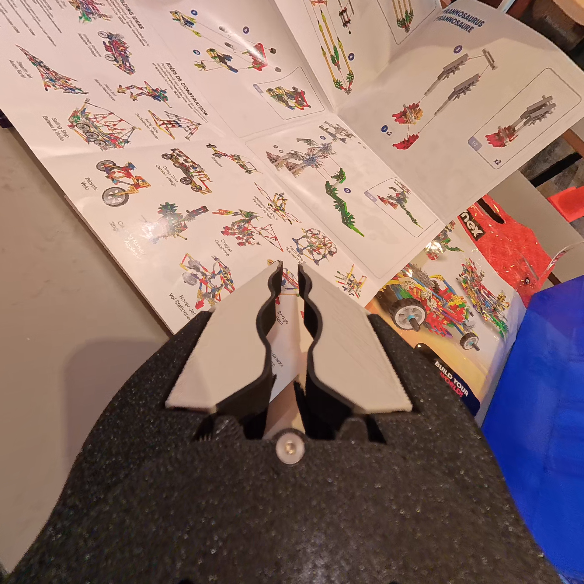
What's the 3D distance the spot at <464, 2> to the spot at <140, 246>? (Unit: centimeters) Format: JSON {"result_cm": 36.8}
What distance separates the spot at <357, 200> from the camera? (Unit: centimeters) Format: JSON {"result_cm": 22.5}
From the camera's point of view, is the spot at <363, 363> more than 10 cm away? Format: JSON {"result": false}
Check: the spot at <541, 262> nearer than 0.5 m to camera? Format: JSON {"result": true}
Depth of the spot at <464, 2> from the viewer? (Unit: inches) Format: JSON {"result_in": 9.2}
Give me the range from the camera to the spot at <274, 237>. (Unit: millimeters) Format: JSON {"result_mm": 179}
